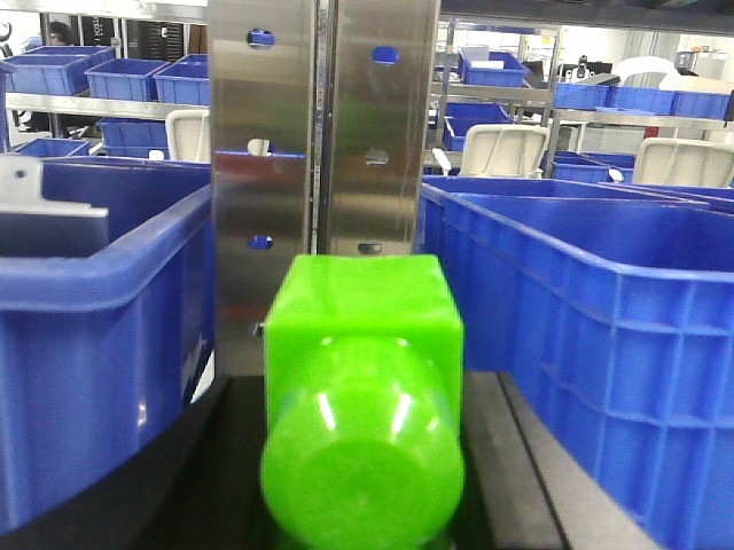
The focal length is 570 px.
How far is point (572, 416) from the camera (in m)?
0.313
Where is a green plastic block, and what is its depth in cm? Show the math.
Position in the image: (361, 331)
Edges: (266, 402), (461, 402)
Size in pixels = 461 - 266 = 195 px
Physical size ~ 3.1 cm
Depth = focal length * physical size / size in pixels = 570 * 3.1 / 195 = 9.1 cm
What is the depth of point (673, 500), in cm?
29.2
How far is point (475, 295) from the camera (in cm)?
50.2
